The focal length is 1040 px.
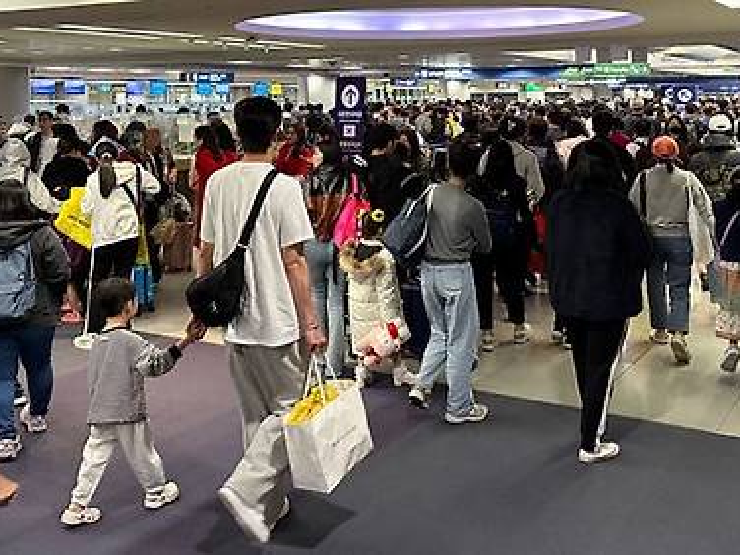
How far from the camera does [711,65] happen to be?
2982cm

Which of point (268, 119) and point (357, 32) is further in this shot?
point (357, 32)

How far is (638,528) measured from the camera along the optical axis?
4.26 m

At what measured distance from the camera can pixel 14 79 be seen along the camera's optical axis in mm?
19746

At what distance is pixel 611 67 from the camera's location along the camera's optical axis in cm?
2328

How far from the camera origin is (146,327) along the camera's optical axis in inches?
312

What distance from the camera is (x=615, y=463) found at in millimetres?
5041

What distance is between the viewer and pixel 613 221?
484 centimetres

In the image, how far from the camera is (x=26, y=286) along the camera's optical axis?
16.0 feet

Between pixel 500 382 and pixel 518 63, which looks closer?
pixel 500 382

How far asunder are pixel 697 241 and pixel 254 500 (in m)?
4.18

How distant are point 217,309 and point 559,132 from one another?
7093 mm

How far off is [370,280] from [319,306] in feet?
1.60

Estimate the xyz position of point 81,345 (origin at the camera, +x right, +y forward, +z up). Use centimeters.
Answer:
(-146, 516, -34)

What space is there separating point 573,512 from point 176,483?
5.71 feet

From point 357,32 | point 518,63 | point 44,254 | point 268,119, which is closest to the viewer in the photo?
point 268,119

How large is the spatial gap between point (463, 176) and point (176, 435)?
6.66 feet

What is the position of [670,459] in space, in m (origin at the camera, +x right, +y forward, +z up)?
(1.43, 5.10, -0.87)

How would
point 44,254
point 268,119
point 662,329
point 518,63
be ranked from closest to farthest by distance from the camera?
point 268,119
point 44,254
point 662,329
point 518,63

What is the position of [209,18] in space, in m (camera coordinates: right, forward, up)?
(-1.37, 8.81, 2.22)

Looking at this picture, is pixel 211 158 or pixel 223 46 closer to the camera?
pixel 211 158

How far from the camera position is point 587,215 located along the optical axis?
488 centimetres

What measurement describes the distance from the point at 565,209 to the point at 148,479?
2.28 metres
